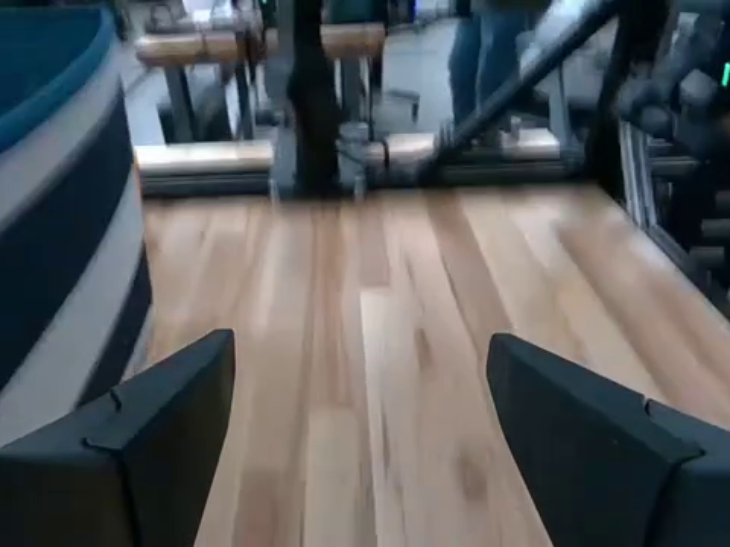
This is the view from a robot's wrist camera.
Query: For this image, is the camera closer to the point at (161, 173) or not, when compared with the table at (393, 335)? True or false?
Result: false
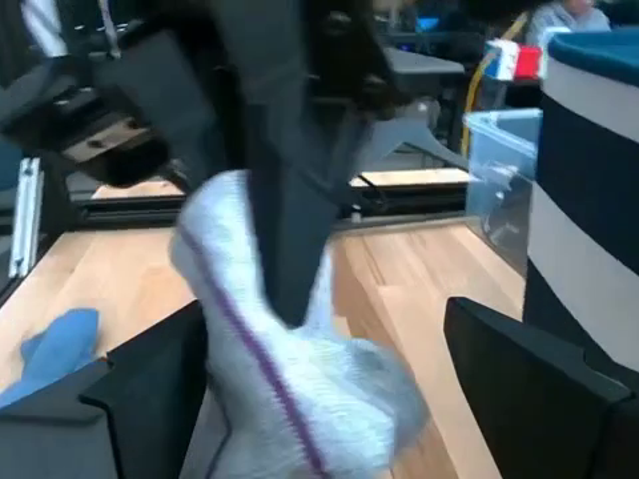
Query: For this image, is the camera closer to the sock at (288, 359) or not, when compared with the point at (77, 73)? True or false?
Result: true
